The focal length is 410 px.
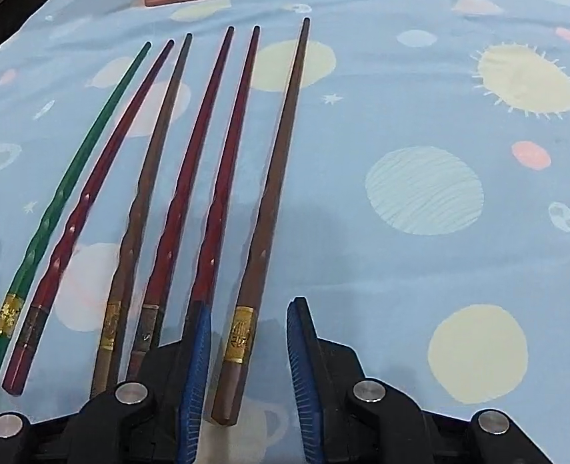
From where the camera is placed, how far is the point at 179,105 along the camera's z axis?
0.710 ft

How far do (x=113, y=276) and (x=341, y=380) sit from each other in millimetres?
108

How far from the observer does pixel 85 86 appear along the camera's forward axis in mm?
252

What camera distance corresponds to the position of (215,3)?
28.7 centimetres

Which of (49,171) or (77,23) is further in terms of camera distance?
(77,23)

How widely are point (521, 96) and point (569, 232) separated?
0.280ft

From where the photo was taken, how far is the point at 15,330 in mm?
149

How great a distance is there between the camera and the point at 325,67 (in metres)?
0.218

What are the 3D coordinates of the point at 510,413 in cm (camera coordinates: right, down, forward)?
(7.3, 5.8, 10.9)

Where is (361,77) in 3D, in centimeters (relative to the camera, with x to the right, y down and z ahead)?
(4.2, -8.2, 20.8)

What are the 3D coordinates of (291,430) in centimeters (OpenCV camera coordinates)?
(0.3, 6.1, 11.8)

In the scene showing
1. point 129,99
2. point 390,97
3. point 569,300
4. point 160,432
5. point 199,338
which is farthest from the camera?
point 129,99

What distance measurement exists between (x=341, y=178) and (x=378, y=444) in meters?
0.121

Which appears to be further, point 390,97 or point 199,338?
point 390,97

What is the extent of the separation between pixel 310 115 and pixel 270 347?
0.375 feet

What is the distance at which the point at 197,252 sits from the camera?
0.527ft

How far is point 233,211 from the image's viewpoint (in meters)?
0.170

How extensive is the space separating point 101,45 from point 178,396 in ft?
0.994

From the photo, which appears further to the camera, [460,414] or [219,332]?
[219,332]

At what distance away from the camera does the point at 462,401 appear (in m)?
0.114

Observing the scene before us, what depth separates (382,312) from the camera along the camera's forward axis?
0.137 metres

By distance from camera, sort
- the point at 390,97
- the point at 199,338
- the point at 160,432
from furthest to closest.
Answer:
the point at 390,97 > the point at 199,338 > the point at 160,432
